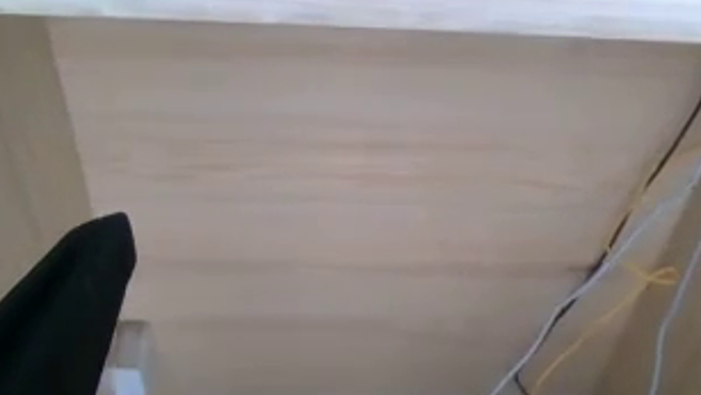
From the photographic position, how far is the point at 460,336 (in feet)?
3.690

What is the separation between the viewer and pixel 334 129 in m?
0.862

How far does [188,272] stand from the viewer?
0.992m

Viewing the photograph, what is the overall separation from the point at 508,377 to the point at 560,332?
127mm

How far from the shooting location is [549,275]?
3.415 ft

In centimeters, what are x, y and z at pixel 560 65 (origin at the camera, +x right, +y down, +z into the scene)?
(22.8, -14.1, 82.8)

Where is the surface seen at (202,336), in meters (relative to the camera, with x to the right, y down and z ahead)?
(-0.216, 0.206, 1.082)

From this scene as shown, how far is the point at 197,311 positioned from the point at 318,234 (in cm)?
22.1

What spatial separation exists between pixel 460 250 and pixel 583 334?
274 millimetres

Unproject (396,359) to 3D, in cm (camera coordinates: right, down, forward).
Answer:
(7.0, 25.6, 115.1)

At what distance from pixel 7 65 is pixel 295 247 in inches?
16.75

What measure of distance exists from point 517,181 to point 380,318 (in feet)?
0.984

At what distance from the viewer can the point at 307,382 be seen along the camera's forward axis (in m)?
1.179

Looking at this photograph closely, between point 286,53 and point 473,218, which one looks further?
point 473,218

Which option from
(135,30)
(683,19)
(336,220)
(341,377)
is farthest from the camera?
(341,377)

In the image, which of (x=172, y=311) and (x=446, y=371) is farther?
(x=446, y=371)

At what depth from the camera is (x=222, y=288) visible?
3.341ft

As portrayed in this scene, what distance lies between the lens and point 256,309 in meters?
1.053

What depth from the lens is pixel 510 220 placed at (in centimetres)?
97.3

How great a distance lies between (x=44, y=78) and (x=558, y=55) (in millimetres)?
527

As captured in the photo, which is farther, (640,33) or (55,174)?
(55,174)

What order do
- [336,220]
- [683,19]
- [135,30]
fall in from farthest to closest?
[336,220] > [135,30] > [683,19]

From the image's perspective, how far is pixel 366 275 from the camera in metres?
1.023
